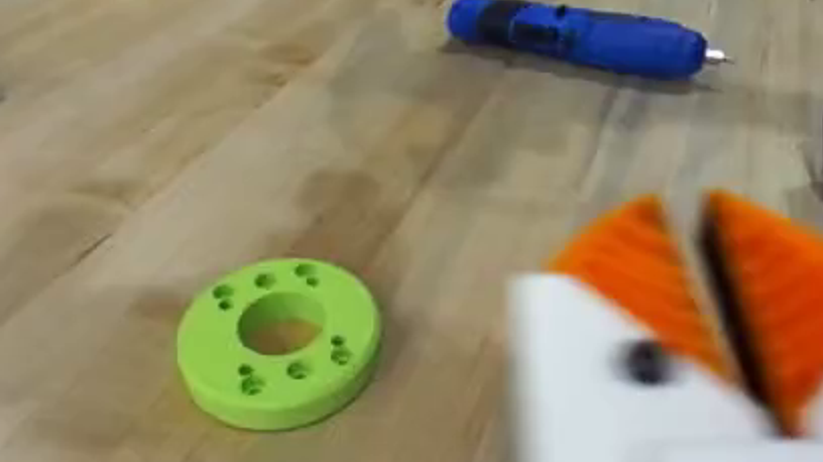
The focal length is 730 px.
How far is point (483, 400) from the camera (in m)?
0.332
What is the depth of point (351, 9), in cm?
63.1
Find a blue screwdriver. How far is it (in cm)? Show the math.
Position in the image: (630, 45)
Edges: (448, 18), (725, 58)
Size in the image = √((725 - 448)² + (58 - 18)²) = 280 px
Physical size ≈ 23.0 cm
Depth = focal length × physical size / size in the image = 730 × 23.0 / 280 = 60.0 cm
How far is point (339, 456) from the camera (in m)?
0.303
